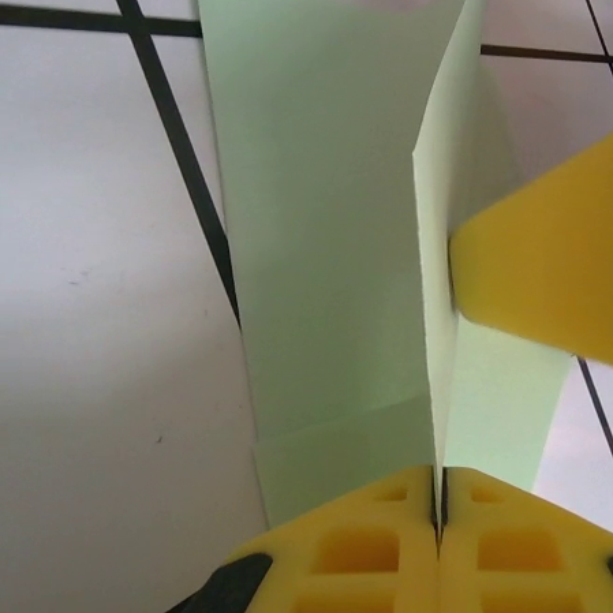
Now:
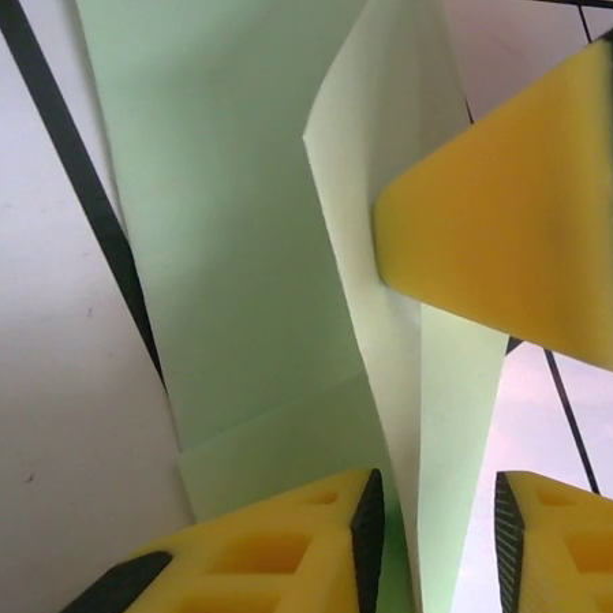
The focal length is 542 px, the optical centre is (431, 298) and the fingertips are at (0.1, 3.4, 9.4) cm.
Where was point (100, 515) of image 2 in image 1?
[201, 479]
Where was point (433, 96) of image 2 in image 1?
[477, 143]
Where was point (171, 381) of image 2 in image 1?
[252, 368]
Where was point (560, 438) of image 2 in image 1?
[609, 484]
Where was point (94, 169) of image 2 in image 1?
[201, 171]
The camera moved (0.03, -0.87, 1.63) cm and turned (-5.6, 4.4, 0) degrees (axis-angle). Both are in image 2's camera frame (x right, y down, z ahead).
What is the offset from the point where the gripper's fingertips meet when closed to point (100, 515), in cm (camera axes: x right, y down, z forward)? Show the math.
In image 1: (201, 479)
Lens distortion: small
With the camera's turn undone = (201, 479) rotated by (5.6, -4.4, 0) degrees = (157, 427)
Shift in y = 427 - 515 = -88 px
Pixels from centre = 427 - 298 = 129 px
Depth = (focal length * move down - pixels from centre * move ahead) / shift = (542 * (-0.87) - 129 * 1.63) / (-88) = (-471.54 - 210.27) / (-88) = -681.81 / (-88) = 7.7 cm
Right of the camera = (x - centre x) * depth / focal length = (100 - 431) * 7.7 / 542 = -4.7 cm
Down from the camera = (y - centre y) * depth / focal length = (515 - 298) * 7.7 / 542 = 3.1 cm
From the fingertips = (right, down, depth) - fingertips = (-4.7, 3.1, 7.7) - (0.1, 3.4, 9.4) = (-4.8, -0.3, -1.7) cm
Would closing now pinch that exact spot? maybe
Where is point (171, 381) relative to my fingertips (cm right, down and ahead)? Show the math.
In image 1: (252, 368)
Lens distortion: small
With the camera's turn undone = (252, 368) rotated by (5.6, -4.4, 0) degrees = (206, 316)
Shift in y = 316 - 381 = -65 px
Pixels from centre = 316 - 298 = 18 px
Depth = (focal length * move down - pixels from centre * move ahead) / shift = (542 * (-0.87) - 18 * 1.63) / (-65) = (-471.54 - 29.34) / (-65) = -500.88 / (-65) = 7.7 cm
Right of the camera = (x - centre x) * depth / focal length = (171 - 431) * 7.7 / 542 = -3.7 cm
Down from the camera = (y - centre y) * depth / focal length = (381 - 298) * 7.7 / 542 = 1.2 cm
From the fingertips = (right, down, depth) - fingertips = (-3.7, 1.2, 7.7) - (0.1, 3.4, 9.4) = (-3.8, -2.2, -1.7) cm
Would closing now pinch that exact spot? no
